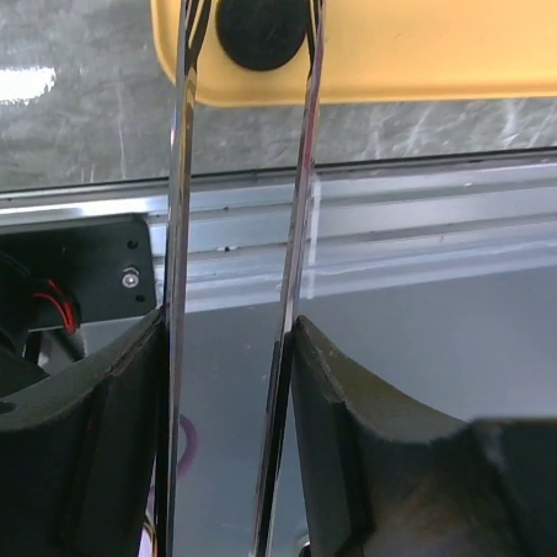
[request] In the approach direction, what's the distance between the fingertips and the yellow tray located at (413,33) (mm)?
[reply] 181 mm
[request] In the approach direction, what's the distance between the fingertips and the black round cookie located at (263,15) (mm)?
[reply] 155 mm
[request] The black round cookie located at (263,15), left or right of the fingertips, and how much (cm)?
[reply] Right 1.1 cm
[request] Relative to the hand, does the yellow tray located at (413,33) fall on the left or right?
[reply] Right
